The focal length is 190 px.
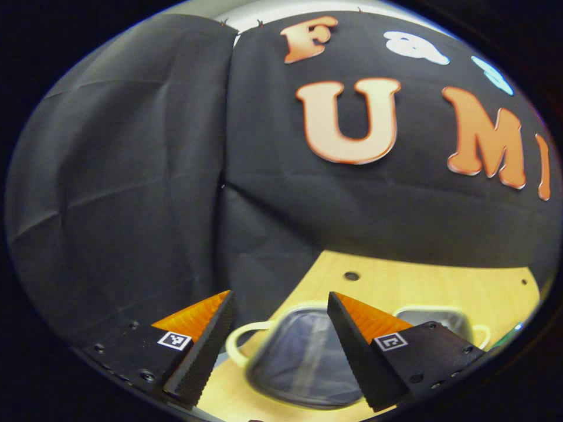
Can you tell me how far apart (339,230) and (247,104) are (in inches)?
25.85

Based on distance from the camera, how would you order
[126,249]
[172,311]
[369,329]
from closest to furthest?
[369,329] → [126,249] → [172,311]

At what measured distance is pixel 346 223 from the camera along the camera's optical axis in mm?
640

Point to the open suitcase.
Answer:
(300, 364)

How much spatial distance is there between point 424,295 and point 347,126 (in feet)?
2.05

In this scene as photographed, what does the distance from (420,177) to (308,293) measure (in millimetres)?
509

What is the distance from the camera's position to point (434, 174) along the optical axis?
1.393 feet

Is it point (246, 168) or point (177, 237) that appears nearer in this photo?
point (177, 237)

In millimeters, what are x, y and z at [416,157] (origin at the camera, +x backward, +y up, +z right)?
(-437, 184, 403)

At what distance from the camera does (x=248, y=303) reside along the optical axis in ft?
2.73

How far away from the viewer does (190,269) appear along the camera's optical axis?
604 mm

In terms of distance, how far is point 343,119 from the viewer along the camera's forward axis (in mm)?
500

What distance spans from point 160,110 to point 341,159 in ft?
2.05

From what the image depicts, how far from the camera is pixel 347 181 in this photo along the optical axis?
58.0 cm

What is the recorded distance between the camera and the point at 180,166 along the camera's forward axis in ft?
1.79

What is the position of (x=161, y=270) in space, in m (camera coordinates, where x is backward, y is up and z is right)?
(-0.505, -0.223, -0.401)

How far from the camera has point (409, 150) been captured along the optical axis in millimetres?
440

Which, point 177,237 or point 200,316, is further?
point 177,237
